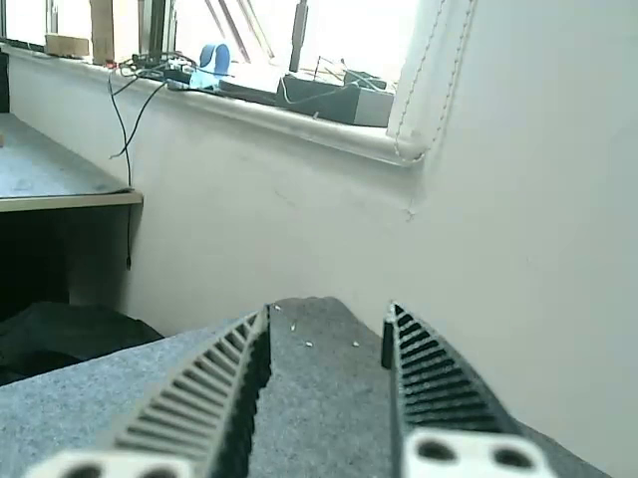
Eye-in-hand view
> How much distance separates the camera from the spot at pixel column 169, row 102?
Depth: 970 mm.
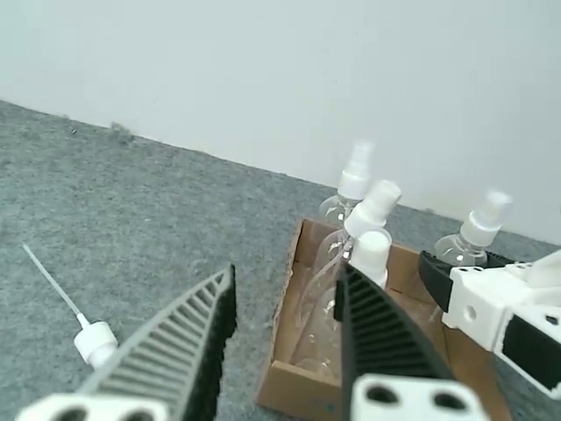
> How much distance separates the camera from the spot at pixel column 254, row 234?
Depth: 405 mm.
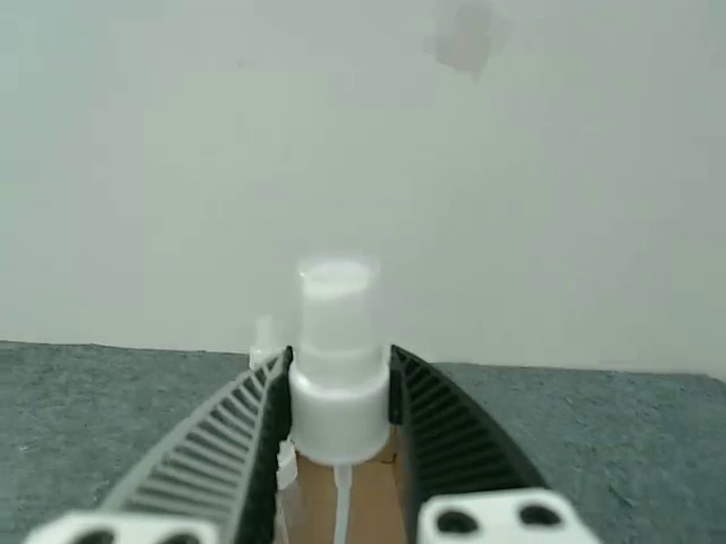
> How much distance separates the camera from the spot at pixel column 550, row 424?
Depth: 573 mm.
